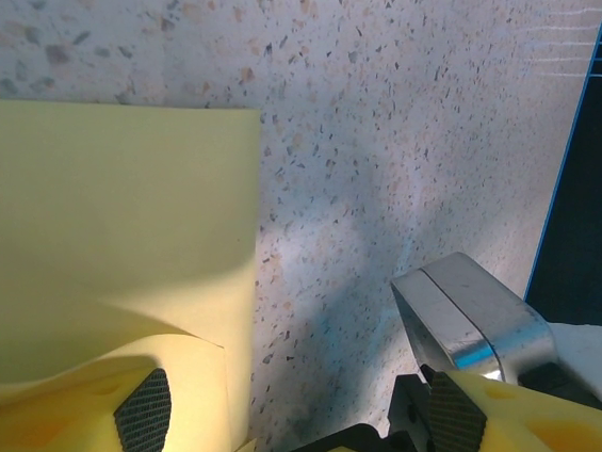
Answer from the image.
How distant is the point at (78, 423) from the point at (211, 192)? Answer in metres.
0.051 m.
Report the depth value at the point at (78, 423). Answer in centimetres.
6.4 cm.
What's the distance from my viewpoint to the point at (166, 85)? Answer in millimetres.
80 mm.
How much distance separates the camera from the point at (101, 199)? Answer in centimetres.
7.5 cm.
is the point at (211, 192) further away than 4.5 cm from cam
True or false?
True.
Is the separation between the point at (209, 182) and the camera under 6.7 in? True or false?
True.
